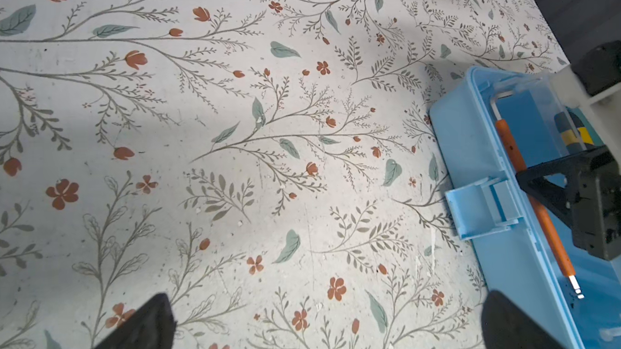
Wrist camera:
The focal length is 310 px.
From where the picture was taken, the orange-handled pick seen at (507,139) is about 0.331 m away.
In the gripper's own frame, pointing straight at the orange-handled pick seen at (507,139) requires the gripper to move down.
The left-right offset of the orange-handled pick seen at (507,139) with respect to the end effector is 0.194 m to the right.
